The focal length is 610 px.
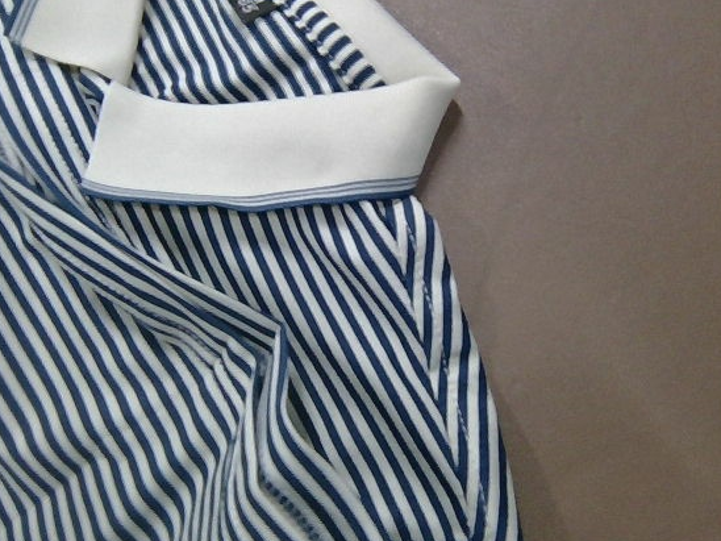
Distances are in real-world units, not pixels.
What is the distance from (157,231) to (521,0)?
5.93 inches

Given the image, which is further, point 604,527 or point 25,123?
point 25,123

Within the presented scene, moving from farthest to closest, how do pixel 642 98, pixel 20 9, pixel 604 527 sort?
pixel 20 9 → pixel 642 98 → pixel 604 527

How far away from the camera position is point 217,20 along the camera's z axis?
22.5cm

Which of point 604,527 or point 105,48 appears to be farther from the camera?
point 105,48

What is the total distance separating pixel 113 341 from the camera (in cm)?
20.6

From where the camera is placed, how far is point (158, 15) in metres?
0.234

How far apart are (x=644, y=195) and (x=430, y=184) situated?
6.8 centimetres

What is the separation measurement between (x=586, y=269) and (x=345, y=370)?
8.2 cm

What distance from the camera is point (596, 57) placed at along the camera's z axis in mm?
207

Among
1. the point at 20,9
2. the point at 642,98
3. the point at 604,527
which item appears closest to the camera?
the point at 604,527

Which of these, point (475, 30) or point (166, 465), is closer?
point (166, 465)

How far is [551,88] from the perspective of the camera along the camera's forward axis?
207mm

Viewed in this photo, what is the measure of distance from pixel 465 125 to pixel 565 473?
116 millimetres

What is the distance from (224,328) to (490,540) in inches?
4.04

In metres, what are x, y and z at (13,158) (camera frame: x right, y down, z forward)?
(-0.125, -0.040, 0.218)

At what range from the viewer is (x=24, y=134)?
216 mm

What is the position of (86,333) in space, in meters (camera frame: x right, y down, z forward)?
(-0.094, 0.022, 0.208)

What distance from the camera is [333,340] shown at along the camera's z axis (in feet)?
0.629

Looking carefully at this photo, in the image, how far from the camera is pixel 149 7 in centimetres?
23.5

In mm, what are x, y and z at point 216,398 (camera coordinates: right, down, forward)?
(-46, 41, 196)

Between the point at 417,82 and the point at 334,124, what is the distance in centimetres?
3.0

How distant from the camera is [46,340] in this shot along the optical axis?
20.8cm
